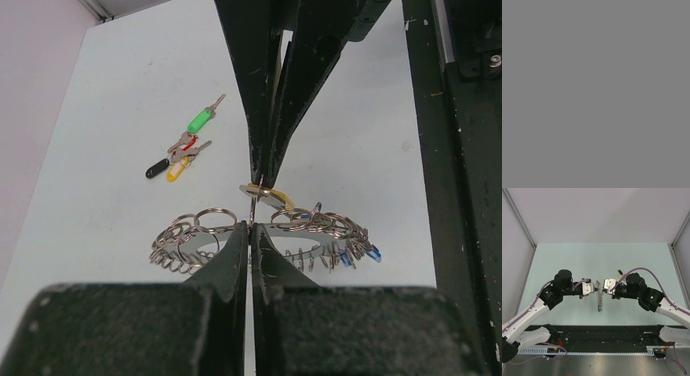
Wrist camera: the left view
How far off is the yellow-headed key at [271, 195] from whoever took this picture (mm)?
170 mm
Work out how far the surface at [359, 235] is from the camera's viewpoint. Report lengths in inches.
7.7 in
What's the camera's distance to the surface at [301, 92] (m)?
0.119 m
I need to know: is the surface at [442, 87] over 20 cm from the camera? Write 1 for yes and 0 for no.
1
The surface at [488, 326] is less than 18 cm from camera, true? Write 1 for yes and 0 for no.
0
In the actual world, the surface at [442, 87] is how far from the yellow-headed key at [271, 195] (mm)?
352 mm
